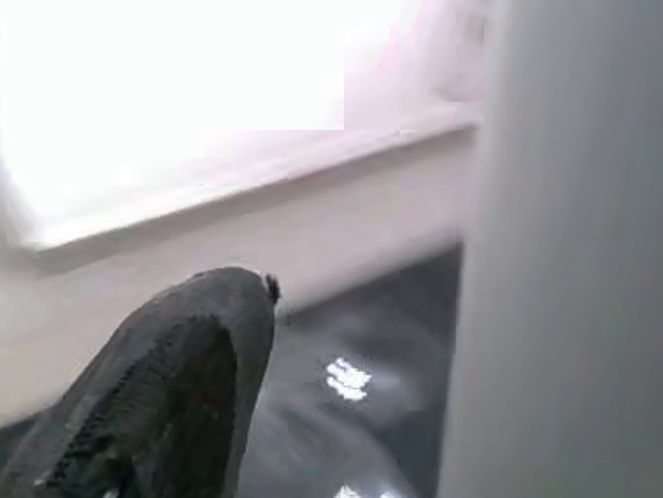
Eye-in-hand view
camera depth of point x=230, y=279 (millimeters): 91
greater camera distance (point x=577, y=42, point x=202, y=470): point x=202, y=470
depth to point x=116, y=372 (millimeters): 74
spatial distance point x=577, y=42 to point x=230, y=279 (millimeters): 56
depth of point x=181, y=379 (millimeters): 74
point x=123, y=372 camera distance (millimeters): 74
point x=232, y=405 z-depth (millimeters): 85
